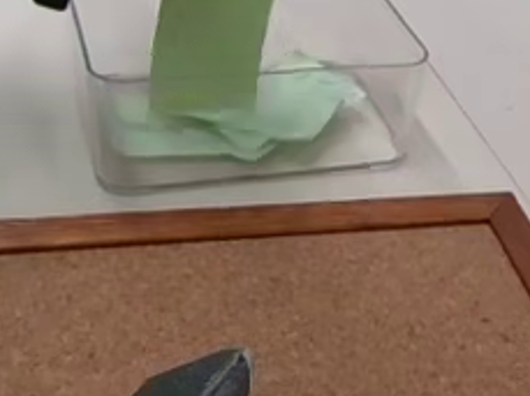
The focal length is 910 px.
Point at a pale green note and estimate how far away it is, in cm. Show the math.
Pixel: (211, 24)
Edge pixels: (159, 20), (263, 42)
Size in pixels = sqrt((263 - 159)^2 + (42 - 20)^2) = 106 px
Actual size ≈ 4.7 cm
Depth = focal length * actual size / size in pixels = 910 * 4.7 / 106 = 40.3 cm
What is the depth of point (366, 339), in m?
0.326
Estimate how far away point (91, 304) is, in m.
0.318
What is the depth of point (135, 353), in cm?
30.5
